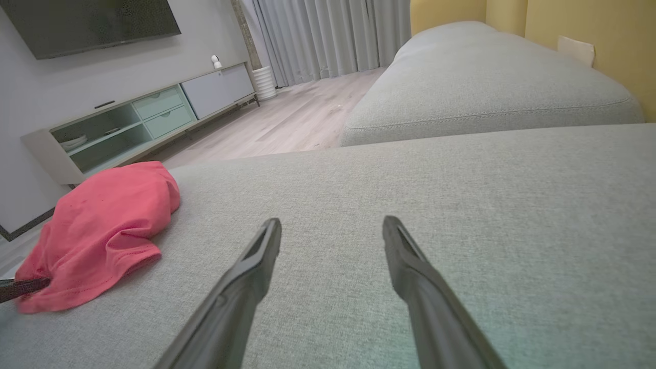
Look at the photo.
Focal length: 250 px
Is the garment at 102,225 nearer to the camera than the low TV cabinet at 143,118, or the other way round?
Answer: The garment.
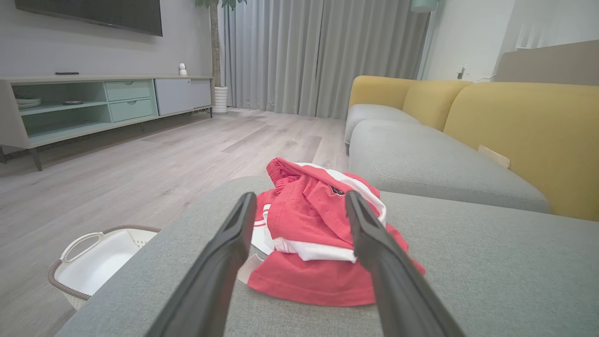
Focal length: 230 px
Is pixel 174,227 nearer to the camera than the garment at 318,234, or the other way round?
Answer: The garment at 318,234.
